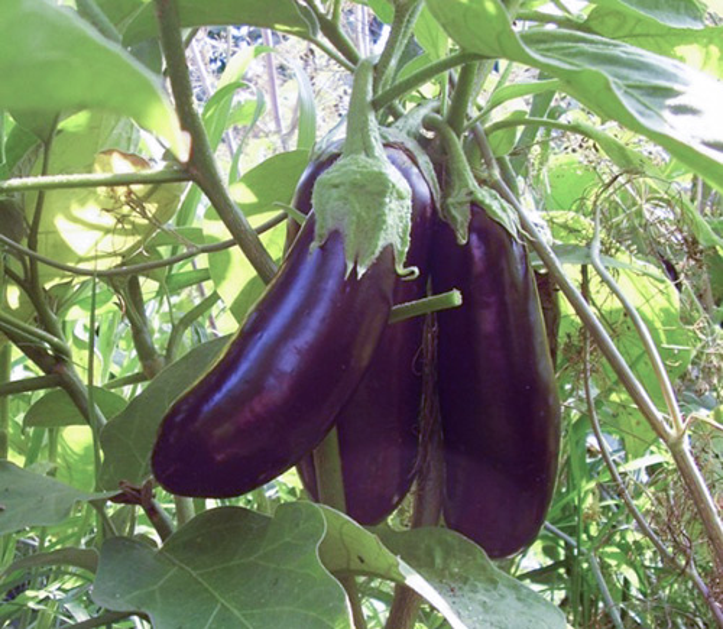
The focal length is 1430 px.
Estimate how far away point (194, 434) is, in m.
0.631
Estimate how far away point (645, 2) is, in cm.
68.5
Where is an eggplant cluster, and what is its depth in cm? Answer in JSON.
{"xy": [381, 379], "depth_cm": 69.8}
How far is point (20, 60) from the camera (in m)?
0.429
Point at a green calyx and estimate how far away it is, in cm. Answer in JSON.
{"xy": [363, 190], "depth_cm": 64.0}
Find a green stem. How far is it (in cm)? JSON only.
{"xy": [422, 77], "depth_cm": 67.5}
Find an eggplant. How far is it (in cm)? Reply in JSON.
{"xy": [385, 381], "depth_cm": 69.9}
